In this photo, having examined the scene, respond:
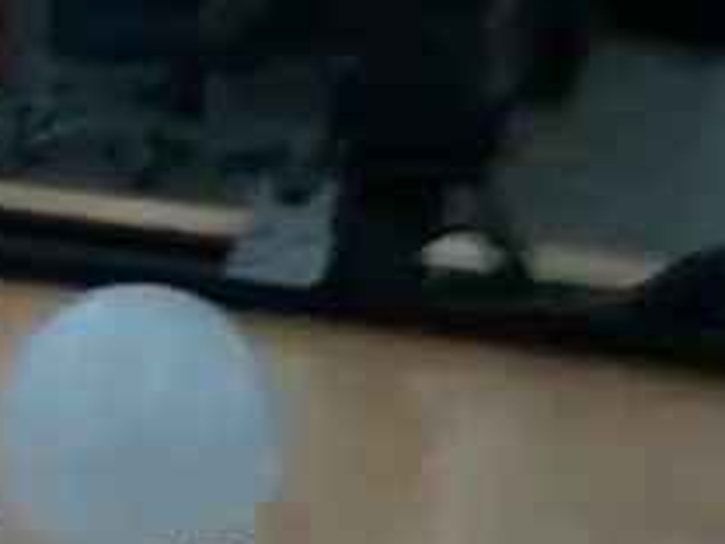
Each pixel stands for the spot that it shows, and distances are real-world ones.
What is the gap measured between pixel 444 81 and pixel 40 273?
0.24 m

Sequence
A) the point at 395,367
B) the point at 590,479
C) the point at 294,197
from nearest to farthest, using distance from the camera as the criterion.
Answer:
the point at 590,479
the point at 395,367
the point at 294,197

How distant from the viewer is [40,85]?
12.123 ft

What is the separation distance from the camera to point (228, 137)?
3230 mm

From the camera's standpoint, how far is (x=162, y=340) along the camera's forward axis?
0.751ft

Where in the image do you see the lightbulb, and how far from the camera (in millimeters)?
(134,423), 221 millimeters

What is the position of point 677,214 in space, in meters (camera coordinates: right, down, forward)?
(0.849, -0.145, 3.482)

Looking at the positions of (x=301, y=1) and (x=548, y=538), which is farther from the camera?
(x=548, y=538)

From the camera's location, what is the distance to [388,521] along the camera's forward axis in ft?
1.51

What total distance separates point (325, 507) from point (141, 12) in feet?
10.54

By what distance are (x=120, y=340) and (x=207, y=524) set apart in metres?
0.04

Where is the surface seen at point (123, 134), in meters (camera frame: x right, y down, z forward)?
(-0.768, -0.446, 3.641)

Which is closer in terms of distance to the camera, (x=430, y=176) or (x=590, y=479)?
(x=590, y=479)

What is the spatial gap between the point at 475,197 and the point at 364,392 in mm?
150

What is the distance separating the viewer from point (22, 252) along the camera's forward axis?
635mm

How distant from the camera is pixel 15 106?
360.8cm

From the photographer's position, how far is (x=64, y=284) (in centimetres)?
63.5

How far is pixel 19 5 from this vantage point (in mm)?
3535
